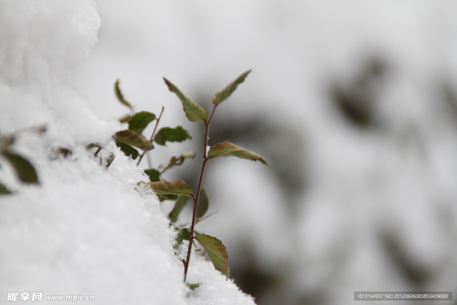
Operator: narrower than 4 centimeters, the seedling at <178, 185>? Write 1 for yes and 0 for no.
Robot: 0
Operator: What's the end-to-end length of the seedling at <178, 185>? Tell me briefly.
Robot: About 10.3 centimeters.
Operator: length the plant stem at <197, 191> please
Tell me briefly.
Robot: Looks like 8.8 centimeters.
Operator: How far away does the seedling at <178, 185> sit from the point where this was shot? Tell me briefly.
Robot: Estimated at 16.3 centimeters.
Operator: What's the end-to-end length of the green leaf at <233, 152>? Tell me briefly.
Robot: Roughly 2.9 centimeters at its longest.
